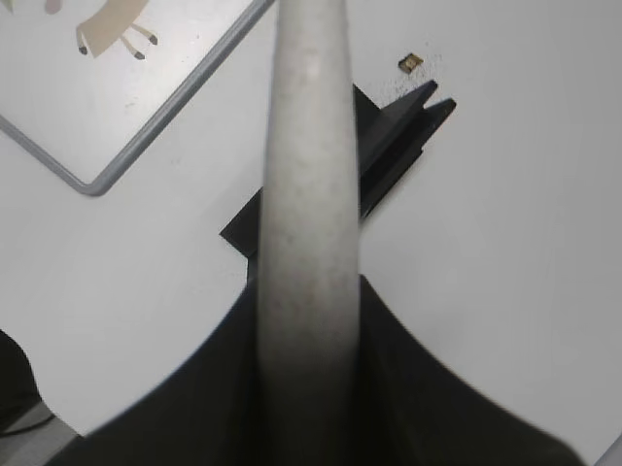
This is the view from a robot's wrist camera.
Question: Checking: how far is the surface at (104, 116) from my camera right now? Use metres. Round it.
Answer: ~0.35 m.

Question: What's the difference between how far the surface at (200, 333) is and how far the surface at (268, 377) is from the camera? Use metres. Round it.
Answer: ~0.29 m.

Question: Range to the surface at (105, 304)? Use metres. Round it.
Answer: ~0.37 m.

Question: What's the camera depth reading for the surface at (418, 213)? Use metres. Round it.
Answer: ~0.39 m.

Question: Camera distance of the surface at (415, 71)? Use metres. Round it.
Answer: ~0.37 m.

